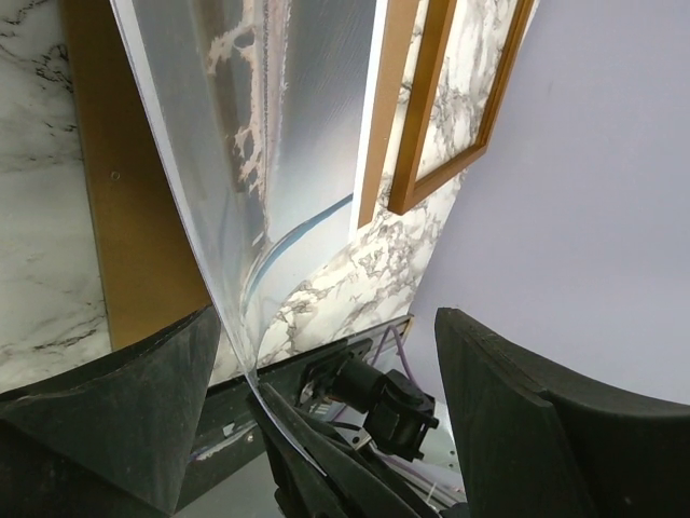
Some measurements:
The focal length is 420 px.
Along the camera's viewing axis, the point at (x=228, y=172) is 256 mm out.
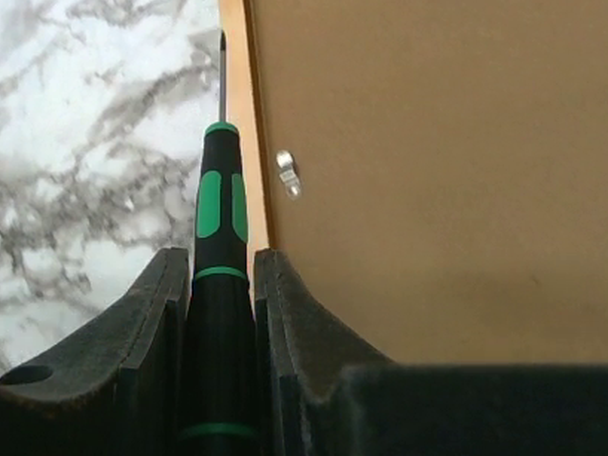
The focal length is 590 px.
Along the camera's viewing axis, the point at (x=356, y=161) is 263 mm out.
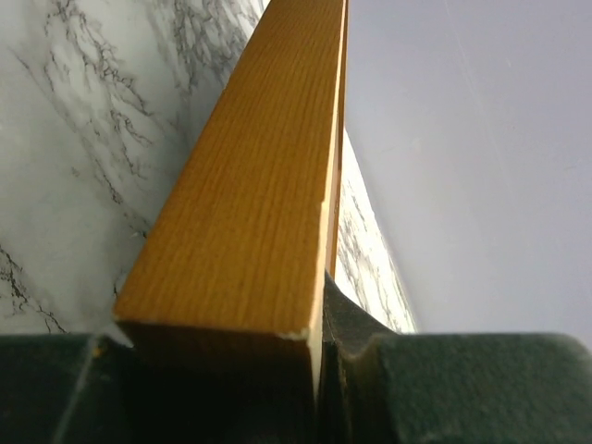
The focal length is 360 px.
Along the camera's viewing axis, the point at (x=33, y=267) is 181 mm out.
